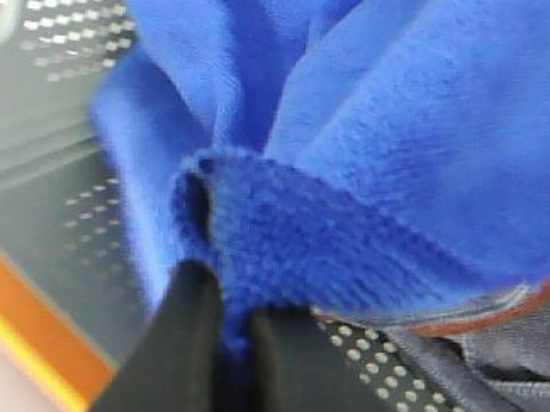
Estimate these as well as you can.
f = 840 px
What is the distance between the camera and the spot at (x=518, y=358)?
38 cm.

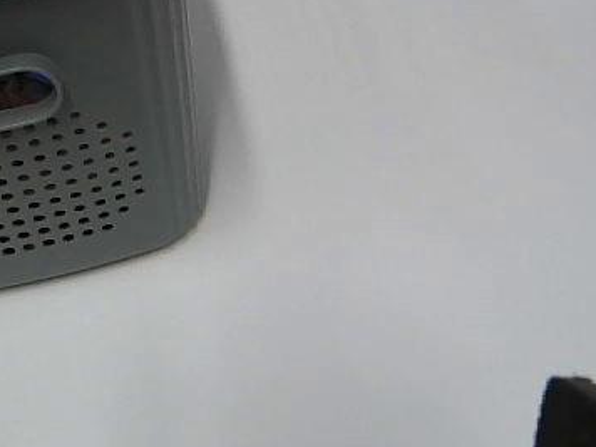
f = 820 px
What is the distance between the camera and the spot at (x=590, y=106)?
53 cm.

